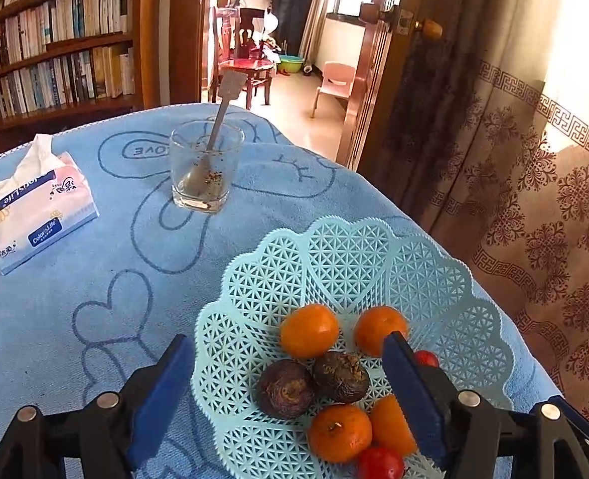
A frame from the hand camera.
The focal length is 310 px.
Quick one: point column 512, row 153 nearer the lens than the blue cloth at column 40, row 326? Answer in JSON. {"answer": false}
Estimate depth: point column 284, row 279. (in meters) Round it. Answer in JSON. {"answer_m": 0.23}
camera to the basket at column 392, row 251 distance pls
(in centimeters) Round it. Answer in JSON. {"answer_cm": 24}
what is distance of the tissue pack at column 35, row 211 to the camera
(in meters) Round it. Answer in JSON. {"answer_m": 0.21}
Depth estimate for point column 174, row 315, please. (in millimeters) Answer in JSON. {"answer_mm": 219}
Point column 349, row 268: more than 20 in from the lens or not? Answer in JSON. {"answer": false}
